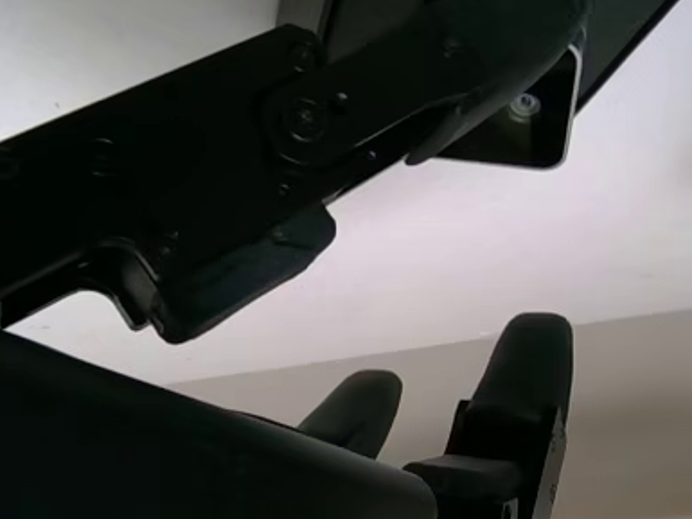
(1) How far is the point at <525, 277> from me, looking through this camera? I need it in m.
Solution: About 0.554 m
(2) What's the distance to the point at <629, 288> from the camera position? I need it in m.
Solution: About 0.655 m
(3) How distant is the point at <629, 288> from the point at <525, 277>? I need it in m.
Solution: About 0.163 m
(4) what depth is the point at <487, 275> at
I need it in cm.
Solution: About 53.4 cm
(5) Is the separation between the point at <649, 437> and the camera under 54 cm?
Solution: No
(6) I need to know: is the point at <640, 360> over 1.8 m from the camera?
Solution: No
